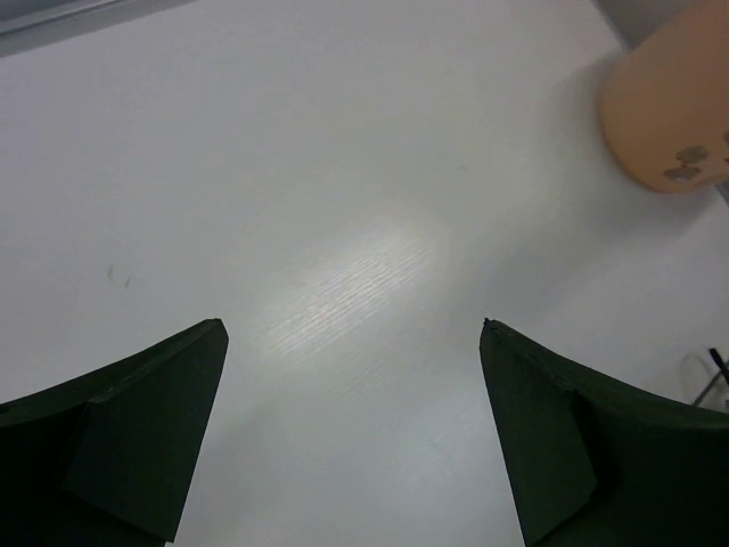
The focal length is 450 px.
the spot at pixel (453, 394) camera range:
18.0 inches
d(the spot at pixel (636, 226), the spot at pixel (453, 394)):
14.0 inches
estimated 3D distance, the spot at pixel (293, 174) to the spot at pixel (686, 409):
16.6 inches
more distant of the spot at pixel (636, 226) / the spot at pixel (284, 260):
the spot at pixel (636, 226)
proximity winner the spot at pixel (363, 315) vs the spot at pixel (686, 409):
the spot at pixel (686, 409)
Euclidean the spot at pixel (284, 260)–the spot at pixel (363, 315):
3.7 inches
the spot at pixel (498, 254) depth from viewpoint:
20.1 inches
